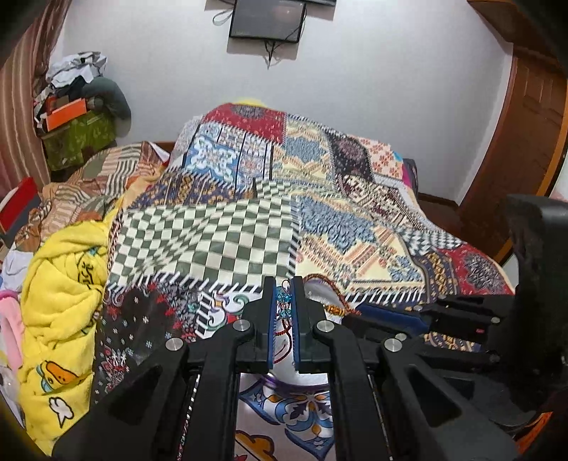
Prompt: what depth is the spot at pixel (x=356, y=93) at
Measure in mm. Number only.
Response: 1168

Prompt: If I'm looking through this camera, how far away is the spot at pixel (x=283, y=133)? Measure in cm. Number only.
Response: 62.3

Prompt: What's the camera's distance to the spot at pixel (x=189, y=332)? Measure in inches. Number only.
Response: 6.7

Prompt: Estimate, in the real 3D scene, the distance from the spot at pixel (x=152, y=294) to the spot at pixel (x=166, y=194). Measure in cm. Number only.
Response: 26.5

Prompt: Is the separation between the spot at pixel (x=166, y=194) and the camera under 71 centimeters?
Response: Yes

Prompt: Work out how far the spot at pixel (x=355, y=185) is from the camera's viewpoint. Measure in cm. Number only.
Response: 57.3

